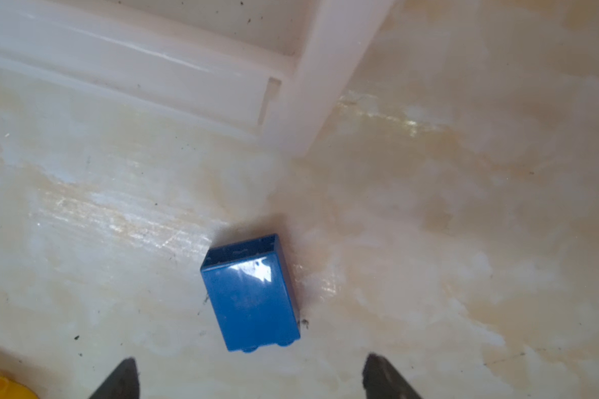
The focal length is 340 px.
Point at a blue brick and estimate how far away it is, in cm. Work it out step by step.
Location: (244, 273)
Edges: (212, 305), (290, 287)
Size in pixels = sqrt((290 - 212)^2 + (305 - 287)^2) = 80 px
Physical size: about 3.2 cm
Distance = focal length * physical size / size in pixels = 340 * 3.2 / 80 = 13.6 cm
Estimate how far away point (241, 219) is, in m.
0.143
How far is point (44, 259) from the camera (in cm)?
15.8
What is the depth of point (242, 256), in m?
0.134
